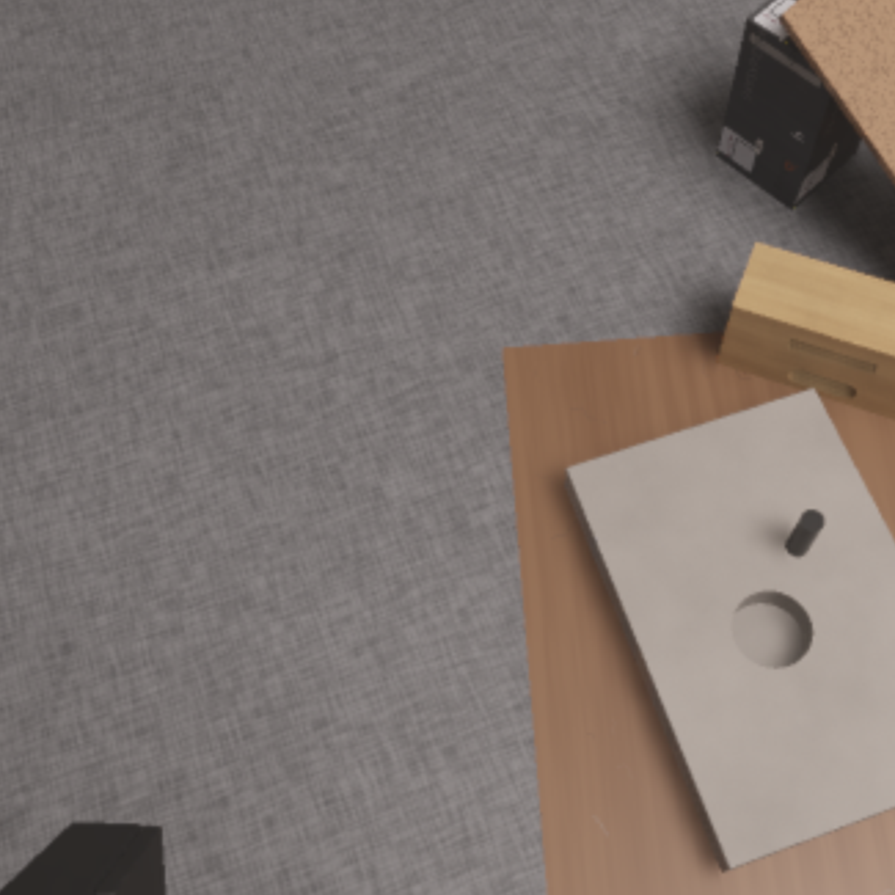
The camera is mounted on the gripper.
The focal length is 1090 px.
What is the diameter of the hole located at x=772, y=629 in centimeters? 4
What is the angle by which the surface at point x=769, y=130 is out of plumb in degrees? 0
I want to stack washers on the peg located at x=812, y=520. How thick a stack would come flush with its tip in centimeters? 3
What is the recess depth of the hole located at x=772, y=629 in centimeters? 2
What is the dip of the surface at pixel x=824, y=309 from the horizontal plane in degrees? 0
